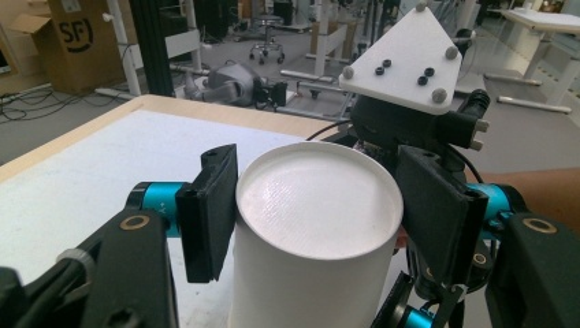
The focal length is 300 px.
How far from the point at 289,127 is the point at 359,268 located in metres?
0.470

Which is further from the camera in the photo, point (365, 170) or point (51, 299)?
point (365, 170)

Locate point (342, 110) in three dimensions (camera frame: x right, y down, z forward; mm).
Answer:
(349, -359, 1974)

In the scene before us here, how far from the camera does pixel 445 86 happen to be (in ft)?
0.428

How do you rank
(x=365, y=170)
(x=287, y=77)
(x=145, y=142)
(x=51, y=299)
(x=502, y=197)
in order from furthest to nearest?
(x=287, y=77) > (x=145, y=142) > (x=365, y=170) > (x=502, y=197) > (x=51, y=299)

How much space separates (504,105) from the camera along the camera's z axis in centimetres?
248.1

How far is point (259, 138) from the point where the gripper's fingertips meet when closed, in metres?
0.382

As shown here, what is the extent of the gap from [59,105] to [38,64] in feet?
1.683

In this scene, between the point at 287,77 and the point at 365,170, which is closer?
the point at 365,170

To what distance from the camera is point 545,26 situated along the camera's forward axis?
2.122m

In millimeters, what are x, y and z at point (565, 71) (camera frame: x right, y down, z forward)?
(2185, -733, 2342)

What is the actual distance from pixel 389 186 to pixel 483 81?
11.178ft

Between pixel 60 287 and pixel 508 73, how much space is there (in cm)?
402.0

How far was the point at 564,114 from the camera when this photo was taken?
2391 mm

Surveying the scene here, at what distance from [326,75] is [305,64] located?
0.453m

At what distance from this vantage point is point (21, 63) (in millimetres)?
2113

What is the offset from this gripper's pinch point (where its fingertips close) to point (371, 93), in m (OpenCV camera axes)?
(0.029, -0.041, 0.027)

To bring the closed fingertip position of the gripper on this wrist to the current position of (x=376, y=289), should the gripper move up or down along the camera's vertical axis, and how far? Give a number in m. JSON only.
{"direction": "down", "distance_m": 0.030}

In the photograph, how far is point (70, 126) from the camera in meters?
1.773

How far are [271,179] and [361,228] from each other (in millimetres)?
32

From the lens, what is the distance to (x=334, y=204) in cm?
9.0

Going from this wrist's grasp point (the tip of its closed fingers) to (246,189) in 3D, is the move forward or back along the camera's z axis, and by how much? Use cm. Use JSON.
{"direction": "back", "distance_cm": 2.1}

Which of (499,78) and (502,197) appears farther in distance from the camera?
(499,78)

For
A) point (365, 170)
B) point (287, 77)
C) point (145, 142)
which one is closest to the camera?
point (365, 170)

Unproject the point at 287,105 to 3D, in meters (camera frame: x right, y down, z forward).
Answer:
(-0.016, -0.417, 2.130)

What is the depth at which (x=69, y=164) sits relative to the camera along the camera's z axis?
402 mm

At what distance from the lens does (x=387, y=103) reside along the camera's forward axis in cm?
15.0
